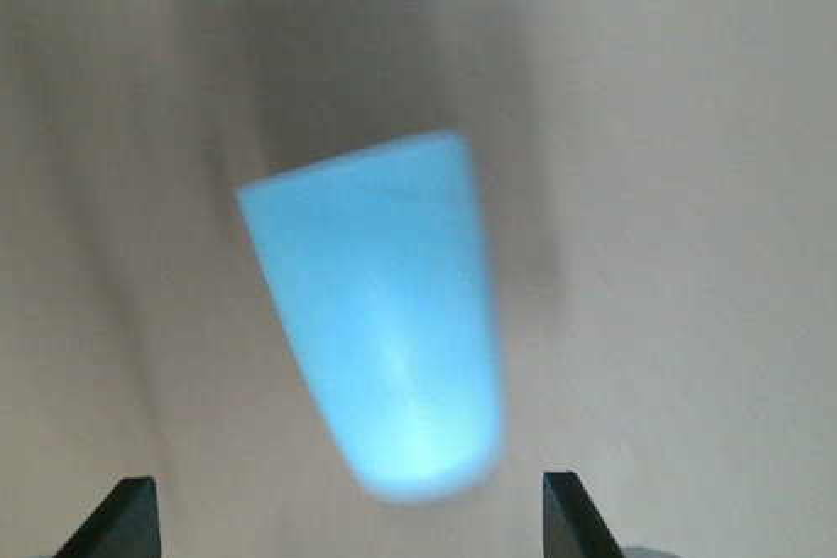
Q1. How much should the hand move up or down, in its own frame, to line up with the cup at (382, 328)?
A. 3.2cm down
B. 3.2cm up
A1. B

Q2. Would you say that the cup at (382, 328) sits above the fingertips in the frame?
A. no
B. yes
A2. B

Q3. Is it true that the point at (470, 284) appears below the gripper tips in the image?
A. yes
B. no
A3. B

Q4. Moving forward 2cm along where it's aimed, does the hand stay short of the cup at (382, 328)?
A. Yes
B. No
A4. A

